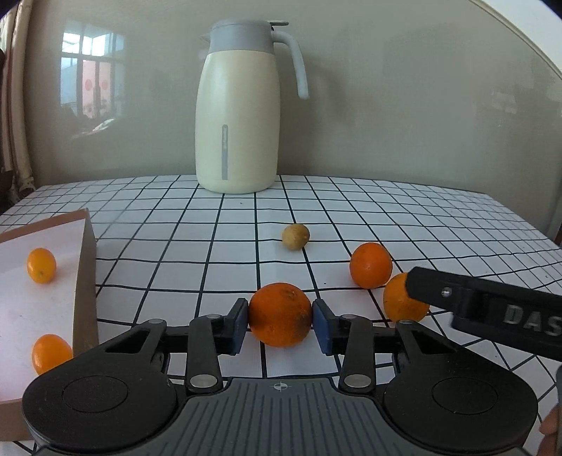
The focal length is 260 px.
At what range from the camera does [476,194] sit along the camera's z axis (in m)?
0.514

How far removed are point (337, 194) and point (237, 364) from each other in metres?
0.324

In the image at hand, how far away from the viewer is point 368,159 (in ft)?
1.660

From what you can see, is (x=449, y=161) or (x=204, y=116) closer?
(x=204, y=116)

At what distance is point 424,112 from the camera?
0.459 meters

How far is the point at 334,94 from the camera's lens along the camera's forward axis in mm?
438

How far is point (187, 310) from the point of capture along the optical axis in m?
0.181

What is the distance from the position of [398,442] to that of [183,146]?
52.3 centimetres

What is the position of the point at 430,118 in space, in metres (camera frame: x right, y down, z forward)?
(0.329, -0.275, 0.466)

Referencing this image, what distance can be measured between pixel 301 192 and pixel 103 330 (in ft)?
1.088

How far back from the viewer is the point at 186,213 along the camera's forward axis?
0.321m

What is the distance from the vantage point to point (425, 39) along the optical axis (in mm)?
372

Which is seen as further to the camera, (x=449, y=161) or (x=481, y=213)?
(x=449, y=161)

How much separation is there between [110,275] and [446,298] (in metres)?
0.253

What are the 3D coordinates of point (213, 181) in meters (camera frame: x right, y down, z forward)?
(-0.099, -0.089, 0.369)

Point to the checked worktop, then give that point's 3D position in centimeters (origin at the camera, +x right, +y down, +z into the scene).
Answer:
[386, 218], at (14.7, -3.5, 34.6)

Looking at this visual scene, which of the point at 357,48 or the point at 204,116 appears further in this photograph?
the point at 357,48

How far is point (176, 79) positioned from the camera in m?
0.392
